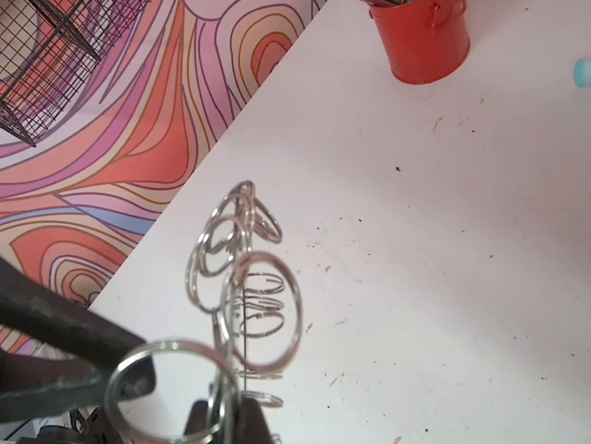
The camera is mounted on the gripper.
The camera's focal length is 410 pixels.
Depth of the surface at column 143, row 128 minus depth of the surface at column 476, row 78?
11.2 cm

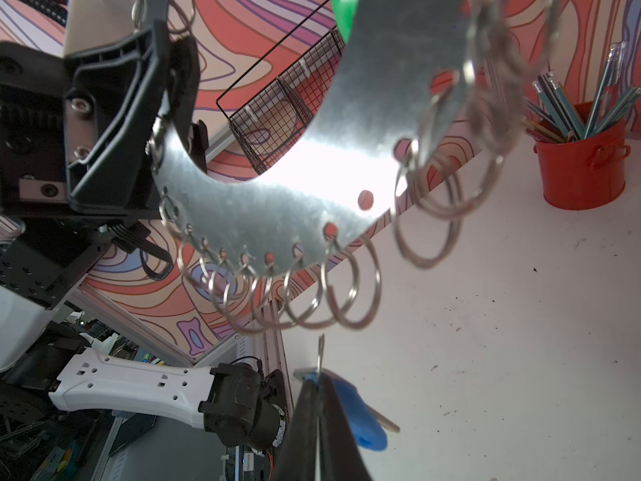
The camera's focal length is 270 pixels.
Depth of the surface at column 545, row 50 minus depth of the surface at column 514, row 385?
19.8 cm

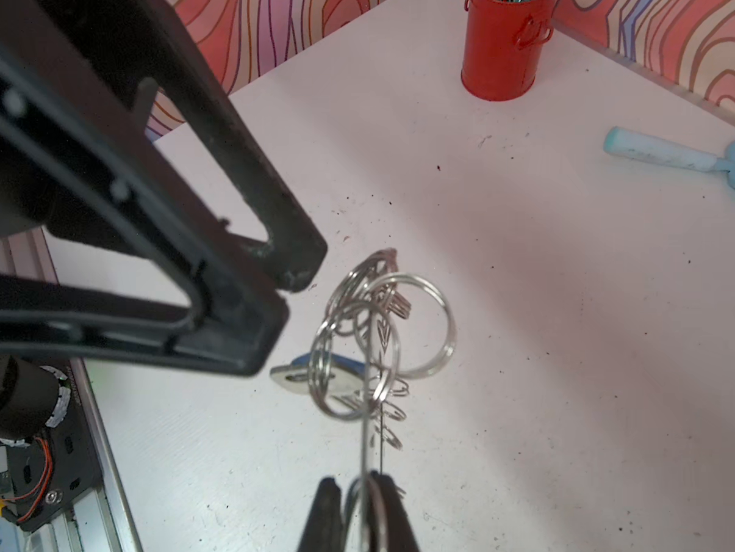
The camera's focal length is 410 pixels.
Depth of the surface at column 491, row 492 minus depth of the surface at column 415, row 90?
-21.4 cm

